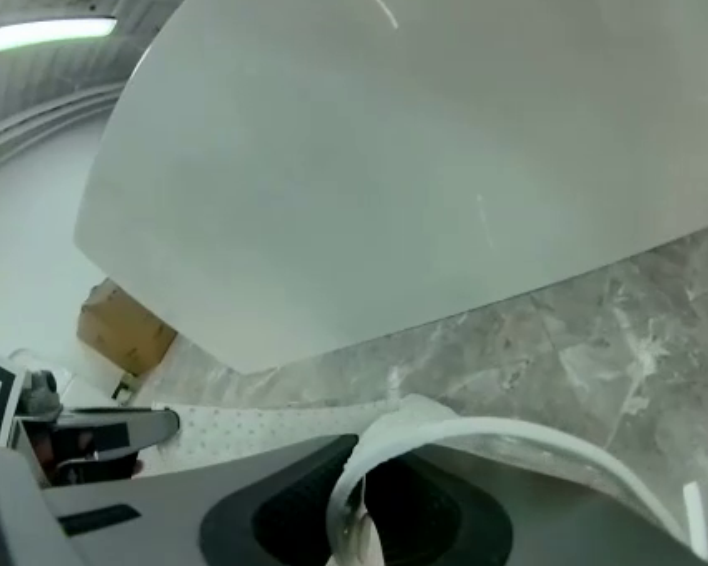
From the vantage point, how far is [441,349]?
15.07 inches

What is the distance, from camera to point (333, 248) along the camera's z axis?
1.181ft

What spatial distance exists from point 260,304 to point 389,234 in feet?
0.912

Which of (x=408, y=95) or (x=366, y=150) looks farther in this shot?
(x=366, y=150)

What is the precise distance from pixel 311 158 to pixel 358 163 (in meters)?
0.054

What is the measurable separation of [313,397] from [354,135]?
17.56 inches

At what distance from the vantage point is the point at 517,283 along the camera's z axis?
1.159 feet

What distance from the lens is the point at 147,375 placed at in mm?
1502

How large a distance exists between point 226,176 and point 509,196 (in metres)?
0.357

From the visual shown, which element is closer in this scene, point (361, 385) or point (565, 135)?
point (565, 135)

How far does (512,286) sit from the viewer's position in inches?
14.14

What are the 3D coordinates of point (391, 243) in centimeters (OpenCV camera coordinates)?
(5.1, -5.6, 34.4)

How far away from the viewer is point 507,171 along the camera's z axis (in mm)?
258

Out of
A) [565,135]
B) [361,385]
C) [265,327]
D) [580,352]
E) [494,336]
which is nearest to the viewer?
[565,135]

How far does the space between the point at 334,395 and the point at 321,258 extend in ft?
0.835

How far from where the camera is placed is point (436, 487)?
56 millimetres

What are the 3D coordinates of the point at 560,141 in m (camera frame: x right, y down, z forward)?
(0.231, -0.169, 0.221)

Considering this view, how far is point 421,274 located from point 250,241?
263mm

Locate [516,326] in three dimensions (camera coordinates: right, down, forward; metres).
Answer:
(0.246, 0.060, 0.334)

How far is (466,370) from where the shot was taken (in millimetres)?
329

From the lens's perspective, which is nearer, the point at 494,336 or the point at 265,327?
the point at 494,336

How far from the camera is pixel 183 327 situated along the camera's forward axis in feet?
1.808

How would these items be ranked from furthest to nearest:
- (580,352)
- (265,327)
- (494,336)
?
(265,327) → (494,336) → (580,352)
